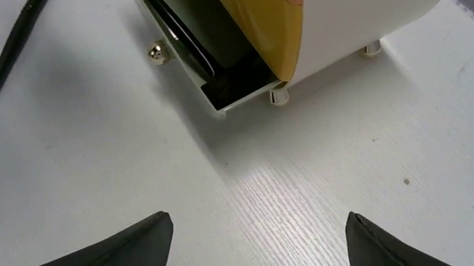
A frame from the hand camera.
Test item: indicate whether the shiny knob located at column 159, row 52 is located left or right of the gripper.
left

The shiny knob located at column 159, row 52: still ahead of the fingertips after they advance 52 centimetres in the direction they face? Return a boolean.
false

camera to the yellow drawer located at column 269, row 21 distance pls
24.4 centimetres

My fingers vs the yellow drawer located at column 269, row 21: how far apart, left to right?
0.3 centimetres to the right

